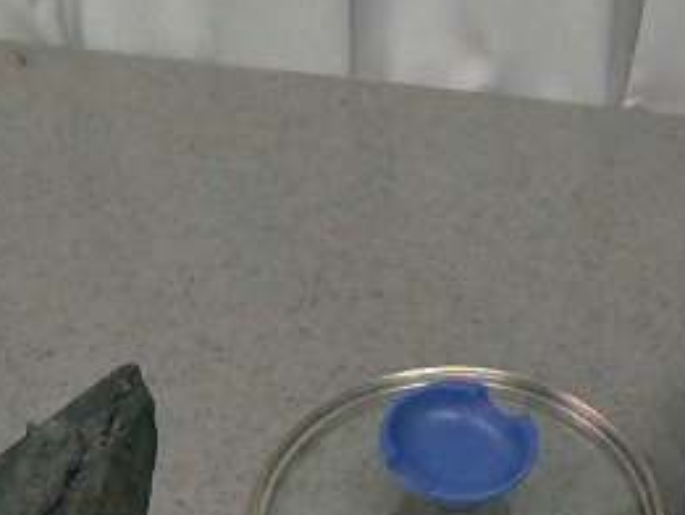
proximity winner point (x=660, y=474) vs point (x=332, y=72): point (x=660, y=474)
point (x=678, y=392)–point (x=576, y=424) distance (centimetres): 6.0
point-to-point distance point (x=185, y=148)–point (x=373, y=148) (centimetres): 12.0
